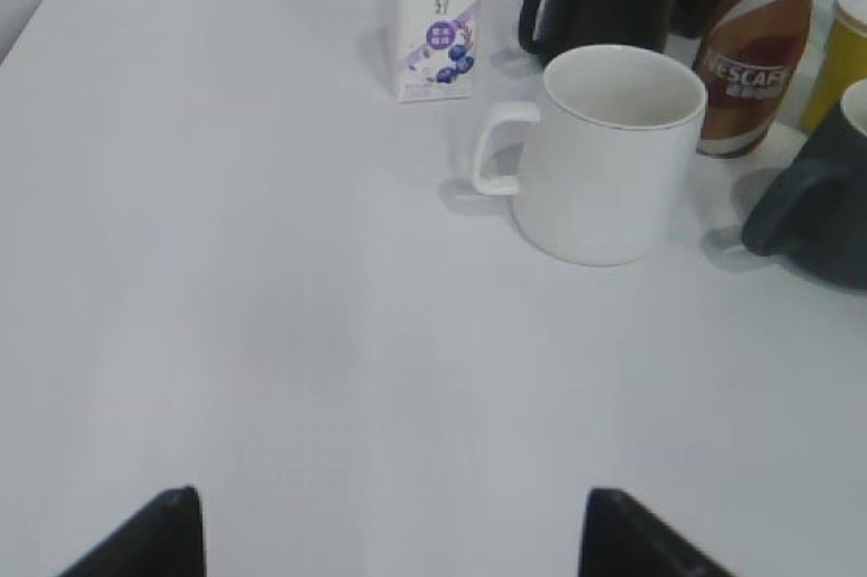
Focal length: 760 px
To be level with the white handle at 501,114, the gripper must still advance 31.1 centimetres.
The up/down move of the end effector in its own frame that lines it up with the white handle at 501,114 is 3.8 centimetres up.
To bring the tool in line with the white handle at 501,114, nudge it right.
